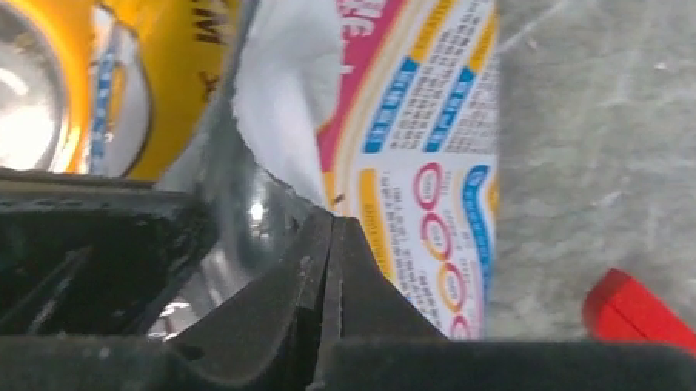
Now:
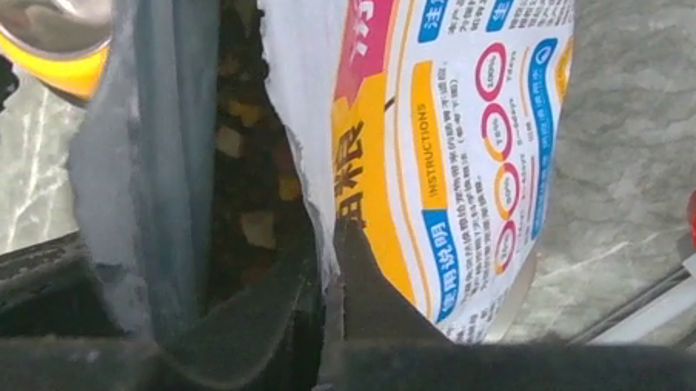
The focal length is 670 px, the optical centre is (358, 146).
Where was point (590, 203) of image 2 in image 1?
[502, 322]
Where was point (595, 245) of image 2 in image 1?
hidden
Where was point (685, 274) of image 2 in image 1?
hidden
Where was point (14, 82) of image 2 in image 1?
moved
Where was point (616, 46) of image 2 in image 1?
[505, 183]
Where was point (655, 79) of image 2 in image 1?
[539, 207]
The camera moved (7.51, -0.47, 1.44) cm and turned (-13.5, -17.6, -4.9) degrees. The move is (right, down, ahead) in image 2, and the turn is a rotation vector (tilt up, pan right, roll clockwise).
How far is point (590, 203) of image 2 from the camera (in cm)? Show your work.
Same point in image 1: (502, 322)
Lens distortion: small
Without the rotation = (502, 322) rotated by (13.5, 17.6, 4.9) degrees = (720, 192)
Disparity in x = 720 - 590 = 130 px
Pixels from centre = 720 - 358 = 362 px
Depth = (focal length * move right - pixels from centre * move ahead) / disparity = (670 * 7.51 - 362 * 1.44) / 130 = (5031.7 - 521.28) / 130 = 4510.42 / 130 = 34.7 cm
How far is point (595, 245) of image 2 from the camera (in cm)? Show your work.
Same point in image 1: hidden, so can't triangulate
Depth ~ 35.3 cm
